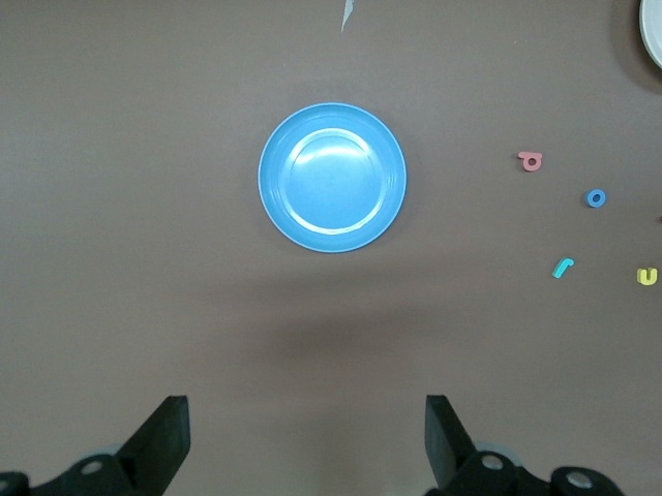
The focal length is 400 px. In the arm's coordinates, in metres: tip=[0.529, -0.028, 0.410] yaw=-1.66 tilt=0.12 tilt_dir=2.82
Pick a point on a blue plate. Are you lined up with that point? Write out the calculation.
Blue plate: at (332, 177)
Spot straight below the gripper: (334, 239)
Gap right in the image ~ -0.002 m
Gap up in the image ~ 0.085 m
Image right, in the arm's axes = (cos(yaw), sin(yaw)) = (cos(-1.66), sin(-1.66)) = (-0.089, -0.996)
Image up, in the arm's axes = (-sin(yaw), cos(yaw)) = (0.996, -0.089)
Move = gap right * image right + gap up * image up = -0.002 * (-0.089, -0.996) + 0.085 * (0.996, -0.089) = (0.085, -0.006) m
Goal = tip + move = (0.529, -0.028) + (0.085, -0.006) = (0.614, -0.034) m
Length of the move = sqrt(0.085**2 + (-0.006)**2) = 0.085 m
Lined up (within 0.02 m)? 0.085 >= 0.02, so no
